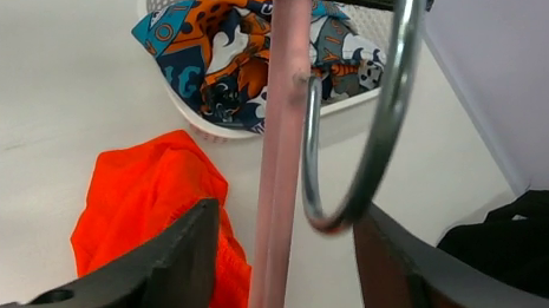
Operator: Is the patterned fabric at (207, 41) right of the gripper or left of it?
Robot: left
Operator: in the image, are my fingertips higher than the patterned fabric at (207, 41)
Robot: no
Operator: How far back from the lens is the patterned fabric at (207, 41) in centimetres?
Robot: 49.2
